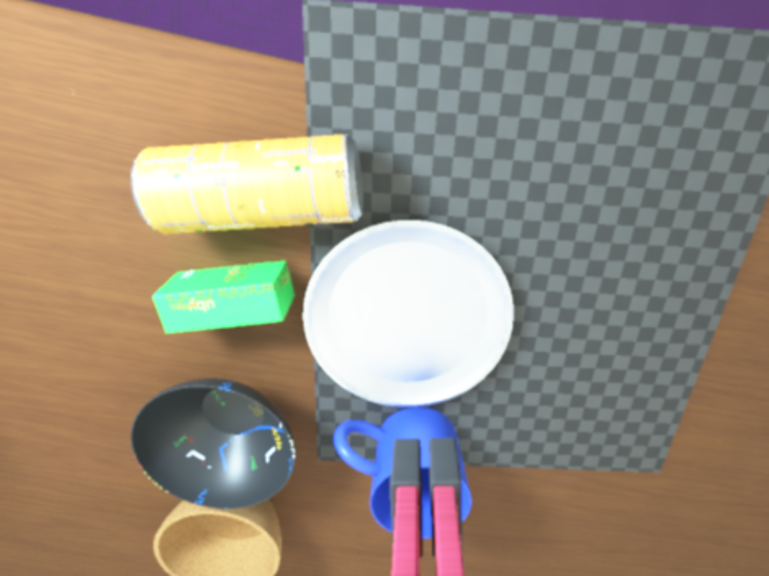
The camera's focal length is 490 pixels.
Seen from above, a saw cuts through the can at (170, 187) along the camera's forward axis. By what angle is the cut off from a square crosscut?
roughly 5°
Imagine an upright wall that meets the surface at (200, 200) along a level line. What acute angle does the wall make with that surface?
roughly 87°
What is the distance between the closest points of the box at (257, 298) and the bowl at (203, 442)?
roughly 4 centimeters
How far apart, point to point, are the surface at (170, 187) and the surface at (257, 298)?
roughly 9 centimeters
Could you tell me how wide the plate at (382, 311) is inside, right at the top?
roughly 15 centimeters
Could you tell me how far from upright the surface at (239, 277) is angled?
roughly 0°
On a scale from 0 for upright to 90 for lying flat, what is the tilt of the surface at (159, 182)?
roughly 67°
